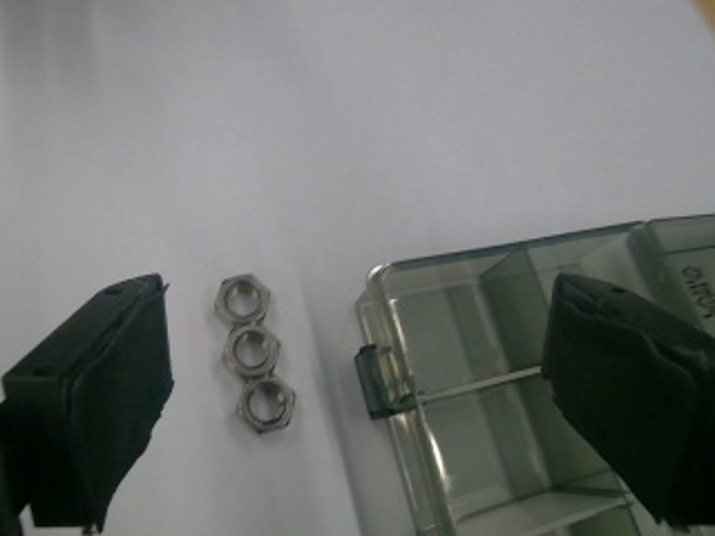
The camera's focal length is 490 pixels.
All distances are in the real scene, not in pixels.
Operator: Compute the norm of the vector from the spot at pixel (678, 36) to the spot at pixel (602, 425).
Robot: ~35.2 cm
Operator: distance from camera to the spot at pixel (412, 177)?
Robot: About 24.4 cm.
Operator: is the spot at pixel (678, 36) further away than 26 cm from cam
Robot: Yes
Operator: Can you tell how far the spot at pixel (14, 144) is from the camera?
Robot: I'd say 19.6 cm.
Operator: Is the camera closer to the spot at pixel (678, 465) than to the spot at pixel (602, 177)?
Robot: Yes
